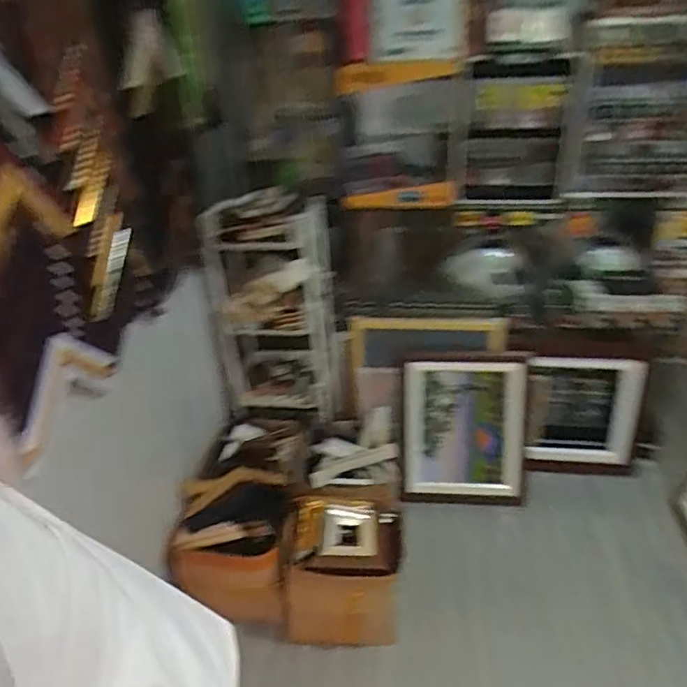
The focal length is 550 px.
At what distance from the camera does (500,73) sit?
5.239 feet

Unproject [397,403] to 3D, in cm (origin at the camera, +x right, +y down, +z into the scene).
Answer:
(18.6, 20.7, 190.3)

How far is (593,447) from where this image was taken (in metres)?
1.97

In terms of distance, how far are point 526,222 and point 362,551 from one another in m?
1.14

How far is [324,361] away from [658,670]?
1276 mm

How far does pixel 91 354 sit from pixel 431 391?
1089mm

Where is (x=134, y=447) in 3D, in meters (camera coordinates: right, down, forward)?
(-0.582, 0.288, 1.542)

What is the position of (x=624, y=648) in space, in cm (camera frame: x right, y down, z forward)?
(76.3, 82.7, 150.4)

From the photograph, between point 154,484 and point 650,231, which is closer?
point 154,484

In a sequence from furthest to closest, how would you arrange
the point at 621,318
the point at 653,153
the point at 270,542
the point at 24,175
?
the point at 621,318, the point at 653,153, the point at 270,542, the point at 24,175

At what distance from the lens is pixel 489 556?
1.77 m

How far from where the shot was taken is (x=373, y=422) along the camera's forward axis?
176.2cm

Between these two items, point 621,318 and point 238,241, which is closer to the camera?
point 238,241

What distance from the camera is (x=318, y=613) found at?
1.44 m

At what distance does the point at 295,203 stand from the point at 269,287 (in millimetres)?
261

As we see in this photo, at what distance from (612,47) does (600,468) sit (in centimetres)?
134.6

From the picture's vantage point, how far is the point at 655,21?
5.101 feet

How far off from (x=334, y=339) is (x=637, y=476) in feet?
3.77

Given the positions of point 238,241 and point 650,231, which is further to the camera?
point 650,231

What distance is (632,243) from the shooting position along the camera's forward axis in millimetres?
1900

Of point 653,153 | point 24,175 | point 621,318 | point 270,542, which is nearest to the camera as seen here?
point 24,175

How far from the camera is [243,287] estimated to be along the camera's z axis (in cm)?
166.6

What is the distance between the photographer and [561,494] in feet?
6.18
